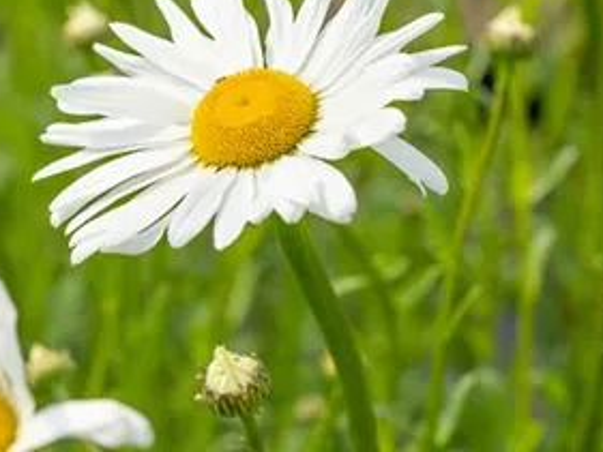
The camera is separated from the yellow pollen disc located at (252, 118) by 0.379m.
The distance between the lens and the daisy bud located at (234, 384) is 0.376m.
The estimated length of the yellow pollen disc located at (252, 118) is 0.019m.
Taking its longest dimension, the white petal located at (112, 133) measures about 0.023m.
As far as I can tell, the white petal located at (112, 133) is 0.390m from the camera.
